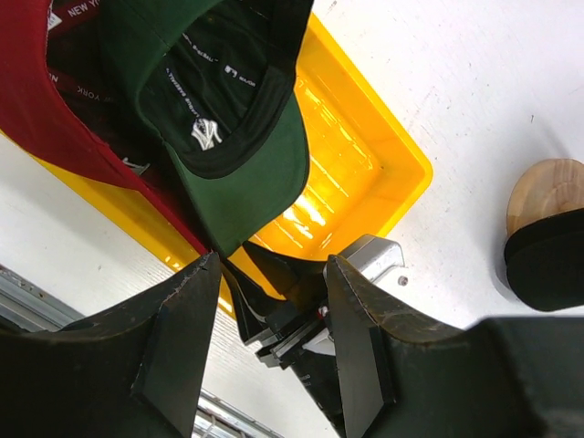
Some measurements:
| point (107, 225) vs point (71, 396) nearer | point (71, 396) |
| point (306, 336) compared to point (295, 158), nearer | point (306, 336) |
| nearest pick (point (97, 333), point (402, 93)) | point (97, 333) |
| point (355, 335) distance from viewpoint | 0.087 m |
